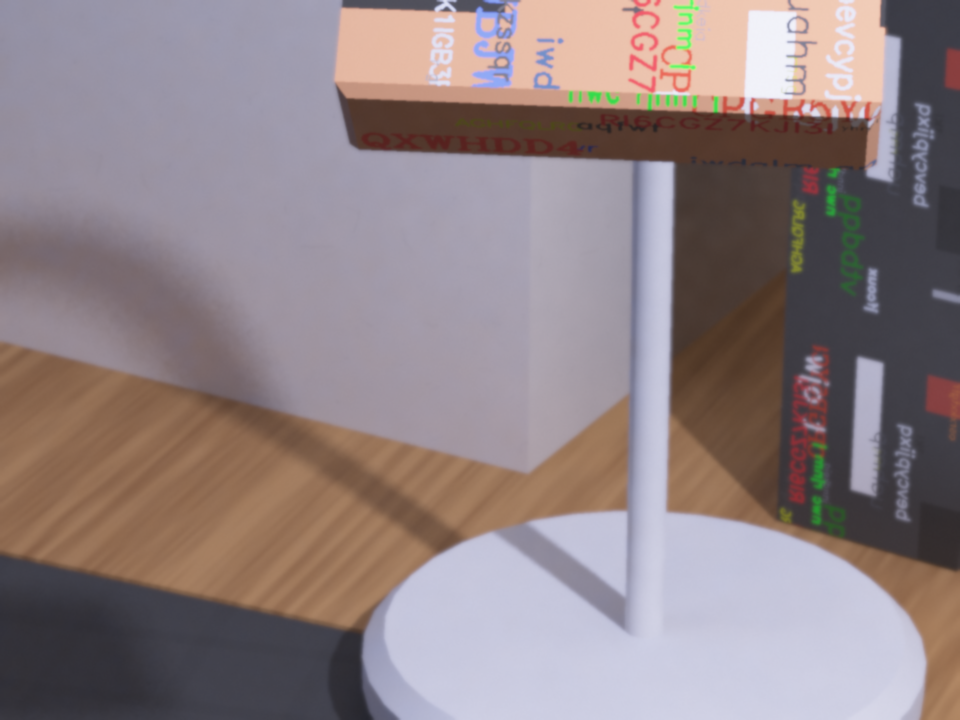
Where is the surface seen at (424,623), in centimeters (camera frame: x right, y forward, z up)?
(-1.3, 86.2, -6.1)

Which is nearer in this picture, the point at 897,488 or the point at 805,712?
the point at 805,712

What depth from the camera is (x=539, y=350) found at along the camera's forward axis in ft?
3.165

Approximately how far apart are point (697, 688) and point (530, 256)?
15.5 cm

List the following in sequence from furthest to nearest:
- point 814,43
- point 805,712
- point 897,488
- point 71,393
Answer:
point 71,393 > point 897,488 > point 805,712 > point 814,43

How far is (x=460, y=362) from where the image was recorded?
38.27 inches

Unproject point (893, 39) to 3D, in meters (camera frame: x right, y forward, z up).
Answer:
(0.097, 0.881, 0.076)

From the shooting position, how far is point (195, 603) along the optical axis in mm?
911

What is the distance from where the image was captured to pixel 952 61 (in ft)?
2.867

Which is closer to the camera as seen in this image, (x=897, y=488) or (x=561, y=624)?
(x=561, y=624)

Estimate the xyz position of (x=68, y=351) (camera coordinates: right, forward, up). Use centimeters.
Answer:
(-11.4, 103.8, 0.2)

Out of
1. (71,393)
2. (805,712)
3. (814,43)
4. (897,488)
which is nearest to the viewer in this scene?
(814,43)

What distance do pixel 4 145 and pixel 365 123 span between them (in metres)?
0.411

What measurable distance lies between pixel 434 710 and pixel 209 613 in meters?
0.098

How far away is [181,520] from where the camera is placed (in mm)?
949

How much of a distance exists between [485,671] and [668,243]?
0.356ft

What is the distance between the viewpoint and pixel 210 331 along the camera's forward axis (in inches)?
39.77

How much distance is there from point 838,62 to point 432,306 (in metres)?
0.366

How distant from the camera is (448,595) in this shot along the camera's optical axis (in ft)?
2.870

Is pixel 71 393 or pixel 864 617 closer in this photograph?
pixel 864 617

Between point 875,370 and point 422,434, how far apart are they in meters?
0.134

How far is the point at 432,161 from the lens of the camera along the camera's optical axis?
3.127 feet

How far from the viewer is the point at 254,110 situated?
975mm
